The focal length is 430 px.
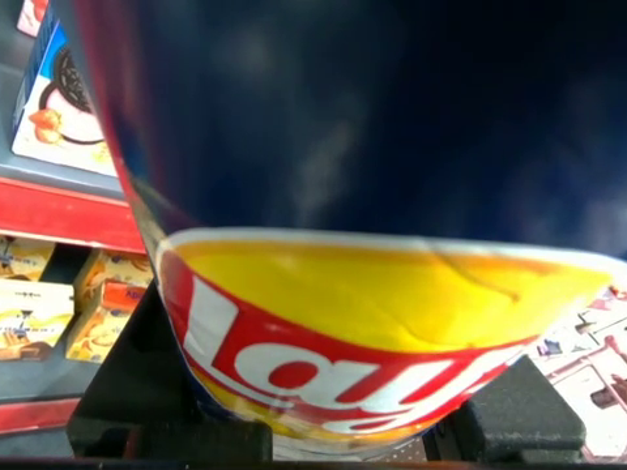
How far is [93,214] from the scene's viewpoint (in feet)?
1.01

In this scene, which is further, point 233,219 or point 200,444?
point 200,444

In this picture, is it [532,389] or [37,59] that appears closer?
[532,389]

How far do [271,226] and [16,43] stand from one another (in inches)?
16.87

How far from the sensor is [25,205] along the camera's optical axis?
0.28 m

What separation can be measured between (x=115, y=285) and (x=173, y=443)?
53.0 cm

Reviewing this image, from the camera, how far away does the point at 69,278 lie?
60.1 centimetres

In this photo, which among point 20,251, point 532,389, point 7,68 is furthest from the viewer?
point 20,251

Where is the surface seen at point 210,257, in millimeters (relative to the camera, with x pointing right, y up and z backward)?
(-12, -3, -49)

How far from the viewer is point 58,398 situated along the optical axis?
562 mm

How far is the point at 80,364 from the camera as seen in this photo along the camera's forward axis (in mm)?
604

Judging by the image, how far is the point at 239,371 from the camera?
0.06 metres

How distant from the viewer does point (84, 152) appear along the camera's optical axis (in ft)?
0.98

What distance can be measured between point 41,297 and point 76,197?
273 mm

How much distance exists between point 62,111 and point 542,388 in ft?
0.98

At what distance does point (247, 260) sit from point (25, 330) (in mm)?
588

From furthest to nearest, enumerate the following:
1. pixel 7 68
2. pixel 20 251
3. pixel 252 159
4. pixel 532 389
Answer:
pixel 20 251 → pixel 7 68 → pixel 532 389 → pixel 252 159

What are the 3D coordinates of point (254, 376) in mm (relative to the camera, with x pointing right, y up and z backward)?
(-9, -21, -63)

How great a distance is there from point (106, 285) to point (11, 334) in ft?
0.41

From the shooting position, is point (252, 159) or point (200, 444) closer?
point (252, 159)

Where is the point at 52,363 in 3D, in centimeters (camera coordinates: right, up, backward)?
(-36.9, -18.3, -57.9)

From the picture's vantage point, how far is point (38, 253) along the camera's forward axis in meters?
0.55

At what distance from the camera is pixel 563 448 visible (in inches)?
3.09
